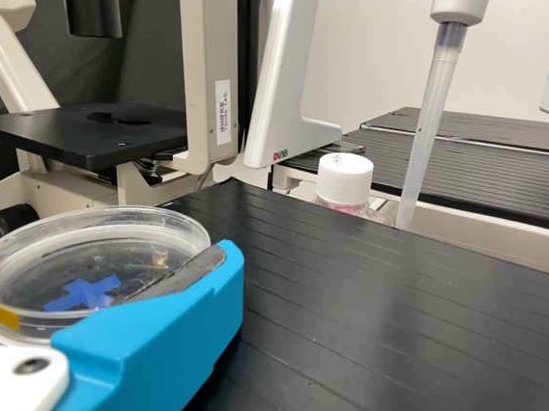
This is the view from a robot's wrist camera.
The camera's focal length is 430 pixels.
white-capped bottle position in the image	(343, 178)
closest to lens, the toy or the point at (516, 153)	Toy not visible
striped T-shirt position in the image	No striped T-shirt in this image
